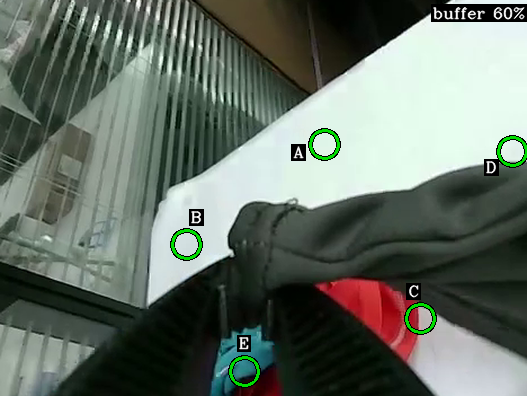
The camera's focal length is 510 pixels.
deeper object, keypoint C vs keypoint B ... Keypoint B
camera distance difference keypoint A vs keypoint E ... 17.1 centimeters
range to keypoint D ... 39.7 centimeters
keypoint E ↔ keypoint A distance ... 26.7 centimeters
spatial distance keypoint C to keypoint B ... 35.3 centimeters
